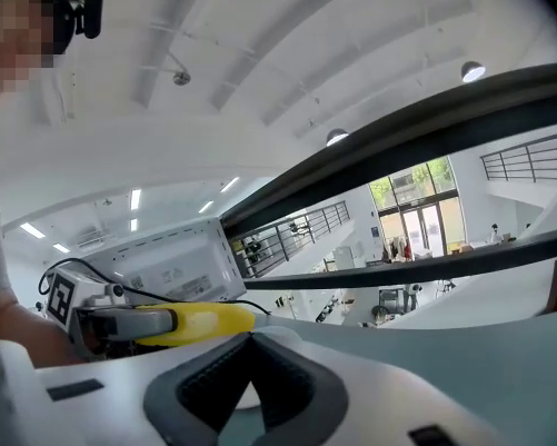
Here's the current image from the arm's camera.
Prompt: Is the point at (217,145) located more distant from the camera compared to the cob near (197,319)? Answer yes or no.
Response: yes

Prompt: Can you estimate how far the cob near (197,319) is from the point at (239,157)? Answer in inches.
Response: 135 inches

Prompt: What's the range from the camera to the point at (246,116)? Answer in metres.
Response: 3.64 metres

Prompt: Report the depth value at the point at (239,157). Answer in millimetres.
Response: 3213 millimetres

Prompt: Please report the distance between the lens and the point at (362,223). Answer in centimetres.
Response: 682 centimetres

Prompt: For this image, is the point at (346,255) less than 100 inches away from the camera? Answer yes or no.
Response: no

